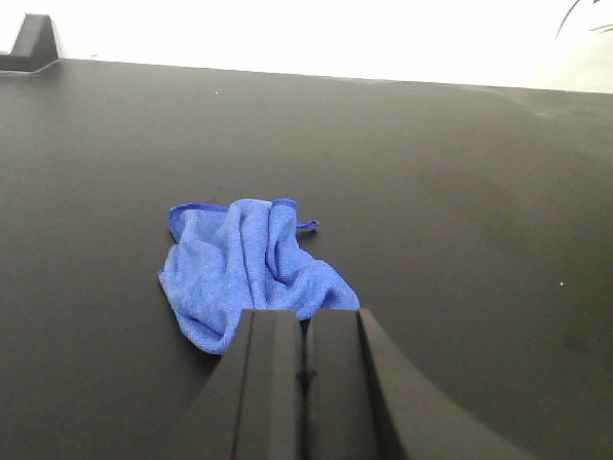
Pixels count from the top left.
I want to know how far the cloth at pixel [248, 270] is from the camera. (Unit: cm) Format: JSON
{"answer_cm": 32.9}
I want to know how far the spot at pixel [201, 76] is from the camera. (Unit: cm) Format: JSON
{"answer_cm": 84.0}
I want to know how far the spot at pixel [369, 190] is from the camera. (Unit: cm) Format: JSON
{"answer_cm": 54.5}
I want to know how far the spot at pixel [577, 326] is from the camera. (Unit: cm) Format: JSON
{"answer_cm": 38.6}
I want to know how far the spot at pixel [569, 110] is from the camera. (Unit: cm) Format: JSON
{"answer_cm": 82.0}
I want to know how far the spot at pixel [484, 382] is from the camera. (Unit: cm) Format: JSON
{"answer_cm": 33.5}
